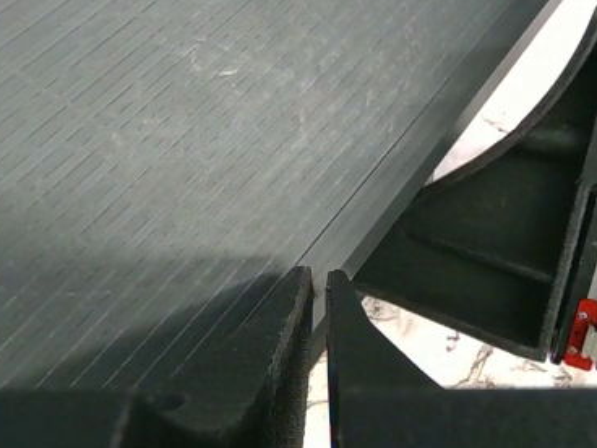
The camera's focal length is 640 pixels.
(1) Looking at this photo, what's the depth of pixel (227, 427)? A rough figure will do.
Solution: I'd estimate 6 cm.
(2) I'm wondering how far pixel (481, 284) is from pixel (227, 427). A rough figure will do.
Solution: Around 14 cm.
(3) Which one is farther, camera-wise: pixel (258, 408) or pixel (120, 260)?
Solution: That's pixel (120, 260).
(4) Is pixel (373, 15) more remote from the camera than pixel (502, 107)? Return a boolean.
Solution: False
(5) Depth estimate for pixel (261, 278), please. A rough figure will do.
Solution: About 15 cm from the camera.
(6) How far is pixel (258, 408) located from pixel (502, 107)? A rough figure will do.
Solution: Just about 30 cm.
